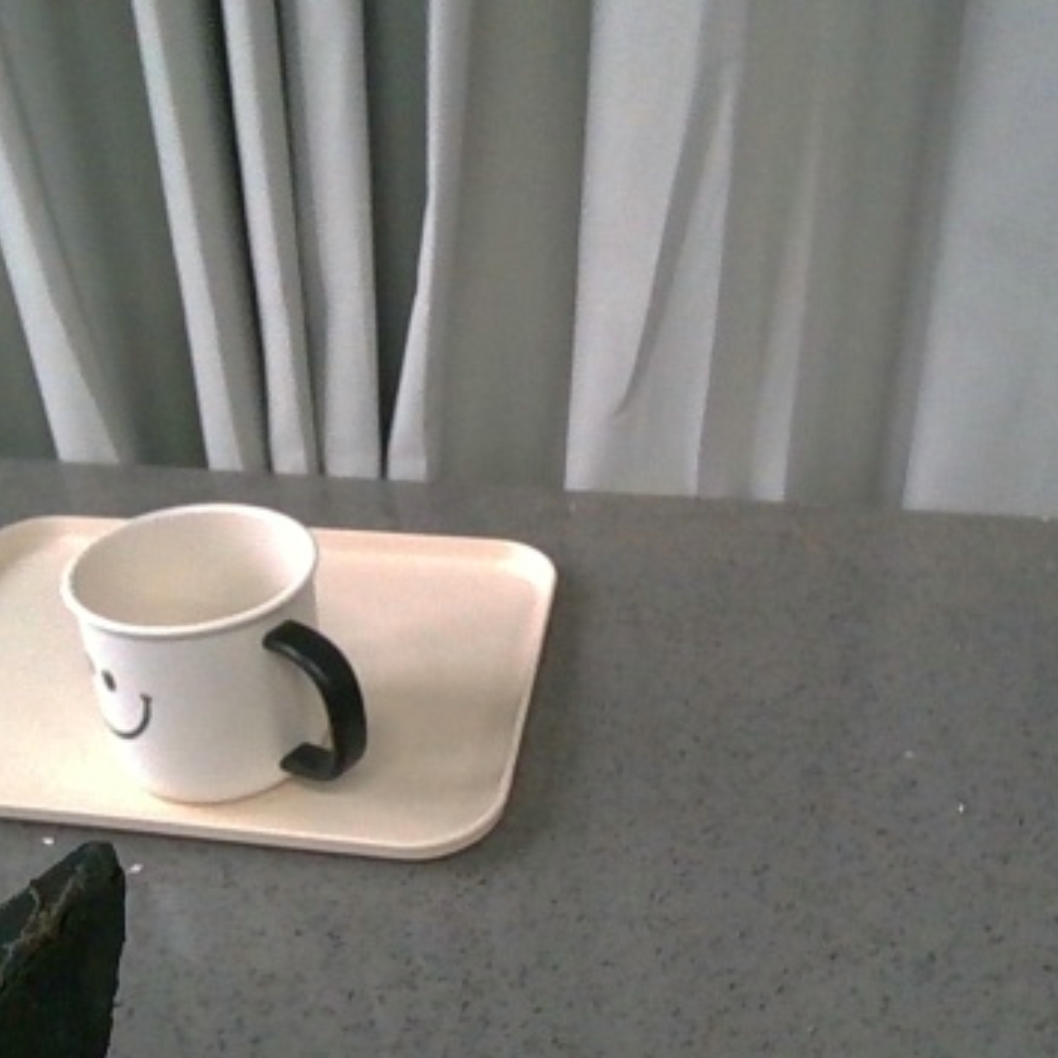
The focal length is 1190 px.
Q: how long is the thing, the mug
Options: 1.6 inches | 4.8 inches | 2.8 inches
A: 4.8 inches
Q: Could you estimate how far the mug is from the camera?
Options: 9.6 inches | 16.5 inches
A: 16.5 inches
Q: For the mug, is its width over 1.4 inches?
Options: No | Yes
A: Yes
